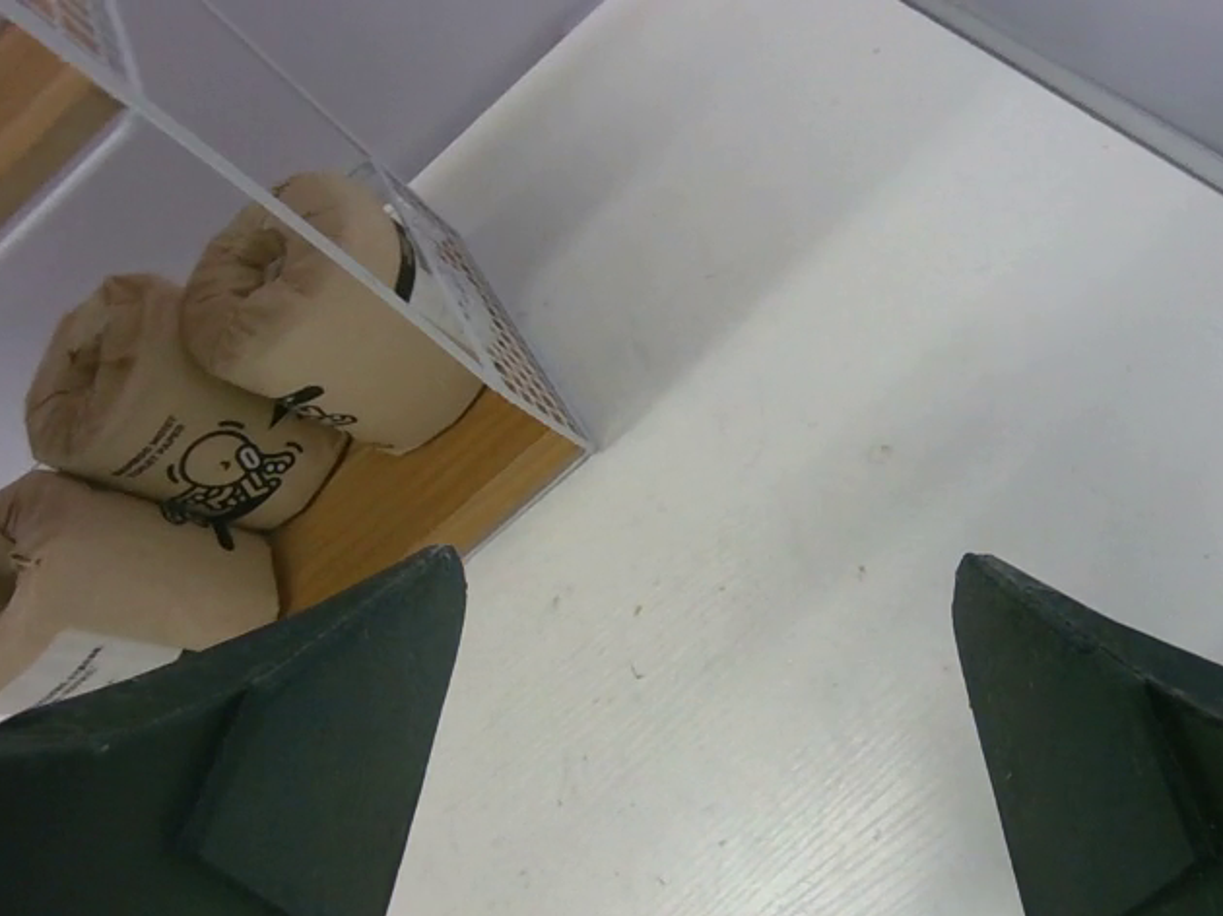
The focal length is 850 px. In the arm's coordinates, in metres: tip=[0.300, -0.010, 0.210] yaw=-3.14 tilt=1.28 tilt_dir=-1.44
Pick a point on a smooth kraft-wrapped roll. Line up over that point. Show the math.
Smooth kraft-wrapped roll: pixel (80, 590)
Spot straight below the gripper: (925, 695)
Offset right in the picture ~ -0.345 m
Offset up in the picture ~ 0.047 m
Picture right, in the arm's axes = (cos(yaw), sin(yaw)) = (cos(-3.14), sin(-3.14)) = (-1.000, -0.002)
Picture up, in the arm's axes = (-sin(yaw), cos(yaw)) = (0.002, -1.000)
Move = offset right * picture right + offset up * picture up = -0.345 * (-1.000, -0.002) + 0.047 * (0.002, -1.000) = (0.345, -0.046) m
New position = tip + move = (0.300, -0.010) + (0.345, -0.046) = (0.645, -0.056) m
Length of the move = sqrt(0.345**2 + (-0.046)**2) = 0.348 m
Lined up already (within 0.02 m)? 0.348 >= 0.02, so no
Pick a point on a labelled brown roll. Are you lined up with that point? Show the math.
Labelled brown roll: pixel (144, 425)
Spot straight below the gripper: (925, 695)
Offset right in the picture ~ -0.332 m
Offset up in the picture ~ 0.124 m
Picture right, in the arm's axes = (cos(yaw), sin(yaw)) = (cos(-3.14), sin(-3.14)) = (-1.000, -0.002)
Picture up, in the arm's axes = (-sin(yaw), cos(yaw)) = (0.002, -1.000)
Move = offset right * picture right + offset up * picture up = -0.332 * (-1.000, -0.002) + 0.124 * (0.002, -1.000) = (0.332, -0.123) m
New position = tip + move = (0.300, -0.010) + (0.332, -0.123) = (0.632, -0.133) m
Length of the move = sqrt(0.332**2 + (-0.123)**2) = 0.354 m
Lined up (within 0.02 m)? 0.354 >= 0.02, so no
